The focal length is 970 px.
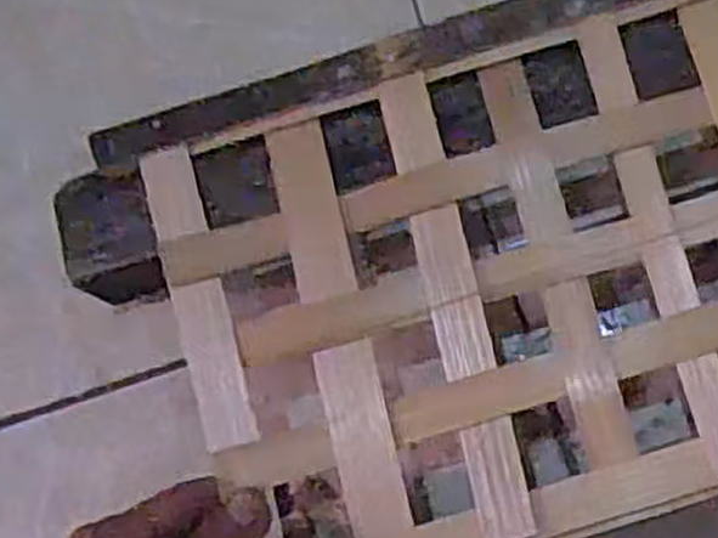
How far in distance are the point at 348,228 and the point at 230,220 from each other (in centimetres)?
5.7

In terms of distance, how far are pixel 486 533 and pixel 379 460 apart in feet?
0.196

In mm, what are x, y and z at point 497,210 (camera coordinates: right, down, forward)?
(65, -28, 457)

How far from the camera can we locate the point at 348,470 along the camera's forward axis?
0.446 m

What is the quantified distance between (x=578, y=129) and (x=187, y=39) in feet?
0.789

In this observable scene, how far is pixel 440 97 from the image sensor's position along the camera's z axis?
47.6 centimetres

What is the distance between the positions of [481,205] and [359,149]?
2.60 inches

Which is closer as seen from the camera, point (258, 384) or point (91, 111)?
point (258, 384)

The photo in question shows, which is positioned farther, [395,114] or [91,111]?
[91,111]

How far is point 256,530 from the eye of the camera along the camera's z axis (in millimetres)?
450

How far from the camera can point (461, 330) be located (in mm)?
449

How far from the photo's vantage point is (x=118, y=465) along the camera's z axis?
54.7 cm

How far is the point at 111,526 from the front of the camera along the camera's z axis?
1.435 feet

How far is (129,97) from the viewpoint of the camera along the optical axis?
0.584 metres

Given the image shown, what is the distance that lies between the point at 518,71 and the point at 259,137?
12.9 cm

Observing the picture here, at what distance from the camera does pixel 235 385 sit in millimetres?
475

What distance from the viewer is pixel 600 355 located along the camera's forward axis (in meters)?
0.425

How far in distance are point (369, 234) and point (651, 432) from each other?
0.168 m

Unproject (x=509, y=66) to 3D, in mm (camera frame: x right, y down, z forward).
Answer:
(73, -97, 471)

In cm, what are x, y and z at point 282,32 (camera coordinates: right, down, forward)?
(-3.7, -12.9, 57.3)
